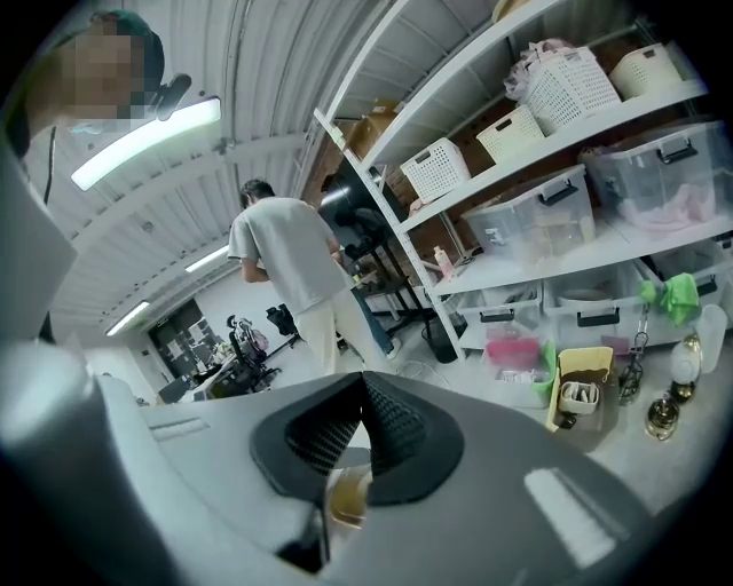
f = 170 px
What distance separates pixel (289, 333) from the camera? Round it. about 417 centimeters
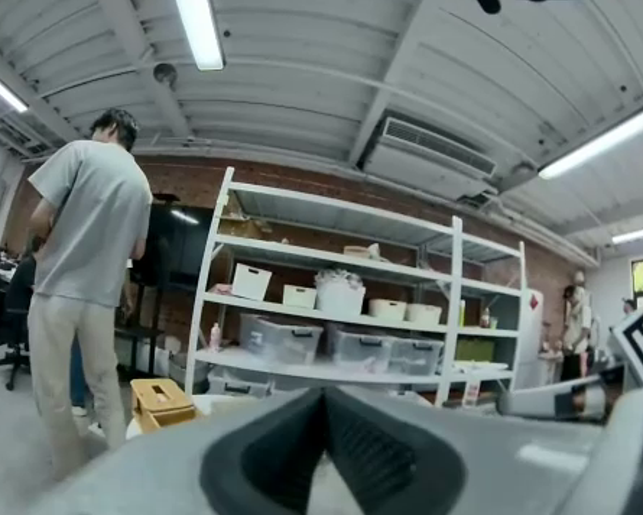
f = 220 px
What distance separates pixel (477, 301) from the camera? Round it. about 230 centimeters
